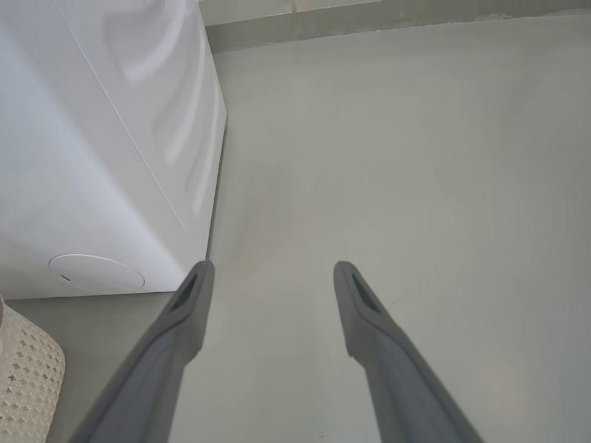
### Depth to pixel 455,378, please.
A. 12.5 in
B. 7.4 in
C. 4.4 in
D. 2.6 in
A.

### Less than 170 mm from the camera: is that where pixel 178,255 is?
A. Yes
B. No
B.

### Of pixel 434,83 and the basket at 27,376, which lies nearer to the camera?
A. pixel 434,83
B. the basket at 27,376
B.

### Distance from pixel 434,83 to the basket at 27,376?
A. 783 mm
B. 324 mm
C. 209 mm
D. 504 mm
A.

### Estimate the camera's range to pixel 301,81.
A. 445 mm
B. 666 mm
B.

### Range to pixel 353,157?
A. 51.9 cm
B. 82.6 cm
A.

